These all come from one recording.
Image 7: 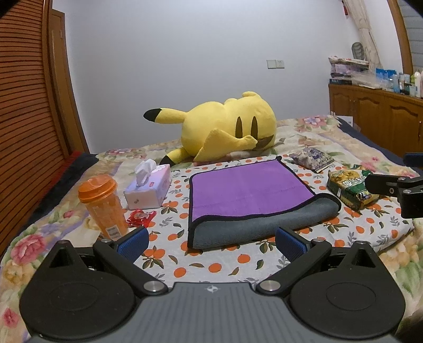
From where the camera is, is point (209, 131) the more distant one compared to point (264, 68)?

no

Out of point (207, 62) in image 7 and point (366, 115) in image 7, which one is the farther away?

point (207, 62) in image 7

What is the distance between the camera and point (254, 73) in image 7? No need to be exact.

1.6 metres

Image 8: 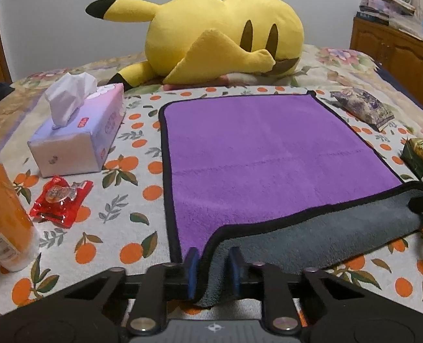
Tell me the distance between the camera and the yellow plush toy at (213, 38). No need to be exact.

0.4 metres

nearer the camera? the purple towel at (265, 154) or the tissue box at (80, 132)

the tissue box

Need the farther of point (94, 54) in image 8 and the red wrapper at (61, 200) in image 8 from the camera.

point (94, 54) in image 8

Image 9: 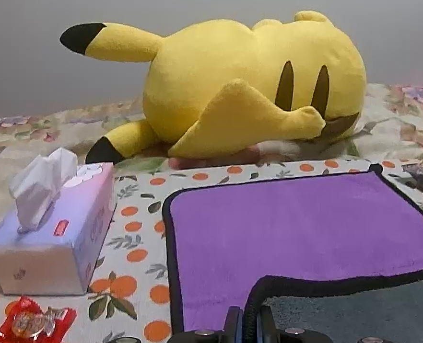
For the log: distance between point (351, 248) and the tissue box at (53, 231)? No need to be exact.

0.3 metres

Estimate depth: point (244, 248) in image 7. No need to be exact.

0.3 metres

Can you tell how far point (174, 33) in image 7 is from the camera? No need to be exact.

1.4 metres

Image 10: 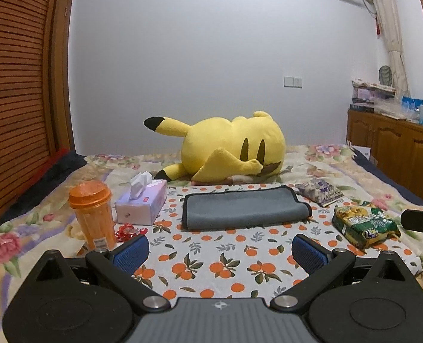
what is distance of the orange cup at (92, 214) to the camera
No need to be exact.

0.3 metres

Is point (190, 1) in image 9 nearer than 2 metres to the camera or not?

yes

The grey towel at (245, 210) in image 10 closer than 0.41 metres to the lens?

no

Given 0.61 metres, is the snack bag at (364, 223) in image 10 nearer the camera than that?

yes

